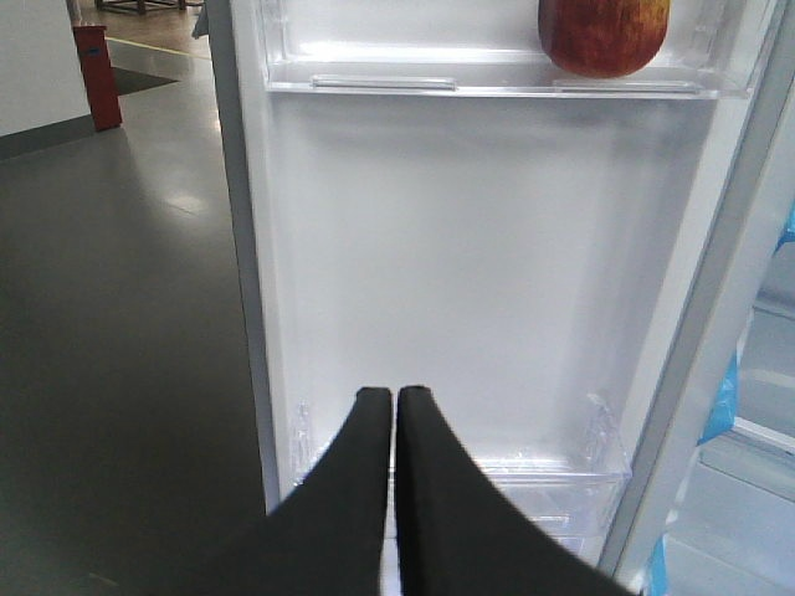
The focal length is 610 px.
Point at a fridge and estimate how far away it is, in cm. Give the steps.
Position in the image: (490, 226)
Opposite edges: (244, 295), (753, 295)
Size in the image = 753 - 244 = 509 px
Actual size ≈ 37.7 cm
Distance from the camera = focal length × actual size / size in the image = 610 × 37.7 / 509 = 45.2 cm
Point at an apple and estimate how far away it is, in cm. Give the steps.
Position in the image: (594, 37)
Opposite edges: (540, 39), (663, 39)
Size in the image = 663 - 540 = 123 px
Actual size ≈ 6.6 cm
Distance from the camera = focal length × actual size / size in the image = 610 × 6.6 / 123 = 32.7 cm
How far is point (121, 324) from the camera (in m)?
1.956
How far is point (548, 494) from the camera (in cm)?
53.0
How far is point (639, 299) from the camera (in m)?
0.505
